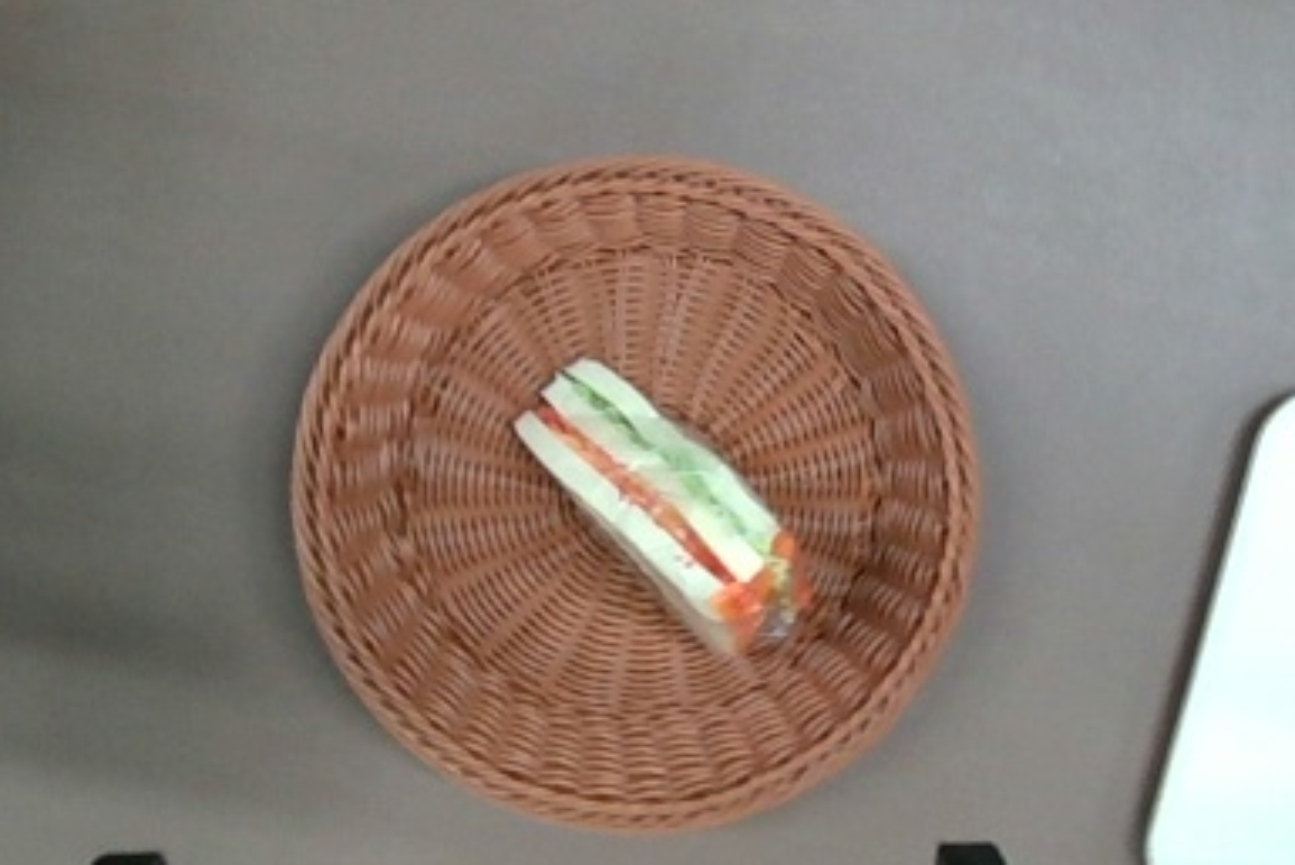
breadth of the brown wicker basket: 29.2 cm
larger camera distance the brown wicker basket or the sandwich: the brown wicker basket
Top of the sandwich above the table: 13.3 cm
